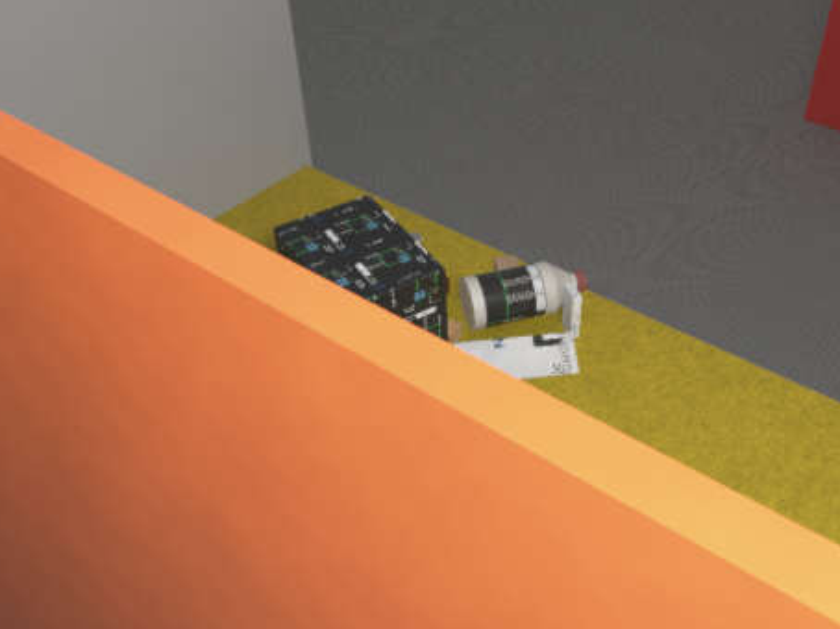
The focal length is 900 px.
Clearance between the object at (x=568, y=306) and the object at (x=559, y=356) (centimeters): 1.4 cm
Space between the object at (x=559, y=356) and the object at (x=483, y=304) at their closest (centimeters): 2.7 cm
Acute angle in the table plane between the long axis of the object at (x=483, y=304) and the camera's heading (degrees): 78 deg
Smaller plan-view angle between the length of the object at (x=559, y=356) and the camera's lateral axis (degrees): 5 deg
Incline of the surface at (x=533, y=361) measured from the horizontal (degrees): 28 deg
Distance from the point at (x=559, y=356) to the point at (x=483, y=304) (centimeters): 11.4 cm
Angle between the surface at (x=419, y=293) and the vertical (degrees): 0 deg
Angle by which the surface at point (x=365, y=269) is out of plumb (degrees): 90 deg
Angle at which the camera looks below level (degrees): 41 deg
